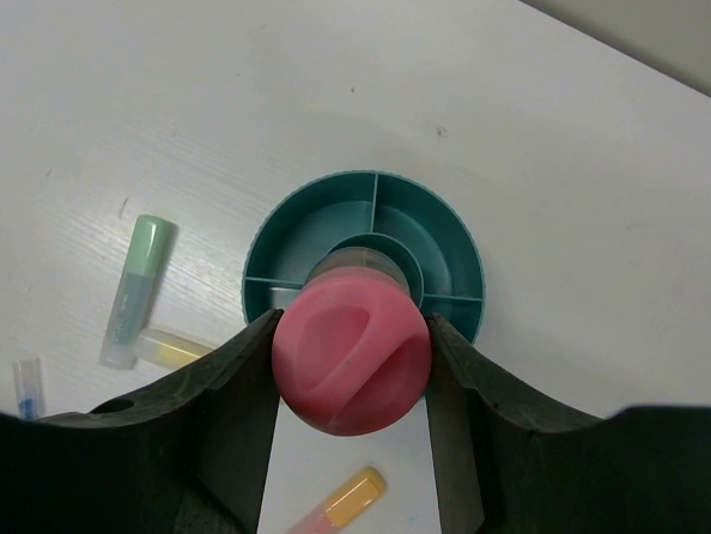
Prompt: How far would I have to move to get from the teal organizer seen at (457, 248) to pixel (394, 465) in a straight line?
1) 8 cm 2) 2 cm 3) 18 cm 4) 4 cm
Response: 3) 18 cm

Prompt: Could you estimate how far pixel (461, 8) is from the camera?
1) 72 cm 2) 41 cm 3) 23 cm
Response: 2) 41 cm

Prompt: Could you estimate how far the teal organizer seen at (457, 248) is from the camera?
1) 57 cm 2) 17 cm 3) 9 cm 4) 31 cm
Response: 4) 31 cm

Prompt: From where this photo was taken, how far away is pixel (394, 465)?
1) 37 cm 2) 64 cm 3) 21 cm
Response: 1) 37 cm

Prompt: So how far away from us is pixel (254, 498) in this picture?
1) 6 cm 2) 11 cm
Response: 2) 11 cm

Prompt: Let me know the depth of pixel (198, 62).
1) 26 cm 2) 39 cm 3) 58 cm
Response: 2) 39 cm

